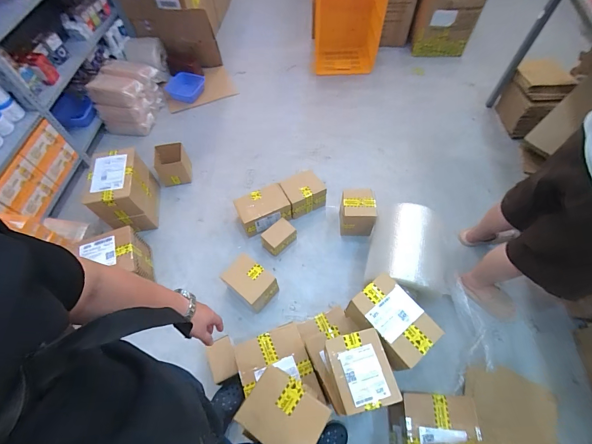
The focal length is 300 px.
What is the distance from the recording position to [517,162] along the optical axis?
6.006 feet

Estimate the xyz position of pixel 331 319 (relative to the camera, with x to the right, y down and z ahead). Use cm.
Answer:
(14.2, 38.8, 120.7)

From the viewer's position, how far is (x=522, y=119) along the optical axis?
70.66 inches

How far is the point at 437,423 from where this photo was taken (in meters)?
0.967

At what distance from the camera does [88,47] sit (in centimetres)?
166.4

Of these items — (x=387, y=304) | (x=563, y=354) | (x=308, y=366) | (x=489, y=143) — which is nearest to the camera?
(x=387, y=304)

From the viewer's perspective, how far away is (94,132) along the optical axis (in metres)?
1.811

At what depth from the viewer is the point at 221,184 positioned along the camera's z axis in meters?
1.749

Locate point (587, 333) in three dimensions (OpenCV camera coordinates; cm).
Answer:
(116.8, 44.9, 121.3)

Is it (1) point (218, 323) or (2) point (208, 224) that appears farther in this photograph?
(2) point (208, 224)

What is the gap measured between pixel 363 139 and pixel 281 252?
3.054 ft

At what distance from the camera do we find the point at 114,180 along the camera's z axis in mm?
1369

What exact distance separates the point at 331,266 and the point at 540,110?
1.507 metres

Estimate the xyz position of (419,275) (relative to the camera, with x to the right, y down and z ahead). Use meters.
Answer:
(0.461, 0.200, 1.128)

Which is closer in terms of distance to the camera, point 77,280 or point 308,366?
point 77,280

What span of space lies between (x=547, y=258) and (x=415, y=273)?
41.8 centimetres

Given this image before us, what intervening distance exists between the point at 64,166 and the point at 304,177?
128.0 cm

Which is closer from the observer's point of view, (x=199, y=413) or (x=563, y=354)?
(x=199, y=413)

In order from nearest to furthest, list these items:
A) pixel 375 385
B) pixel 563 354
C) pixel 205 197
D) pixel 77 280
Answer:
pixel 77 280, pixel 375 385, pixel 563 354, pixel 205 197

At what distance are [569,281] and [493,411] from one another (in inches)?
21.99

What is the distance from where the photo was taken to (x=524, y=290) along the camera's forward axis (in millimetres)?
1321

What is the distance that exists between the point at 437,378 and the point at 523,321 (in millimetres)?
466

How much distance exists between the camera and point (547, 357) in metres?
1.228
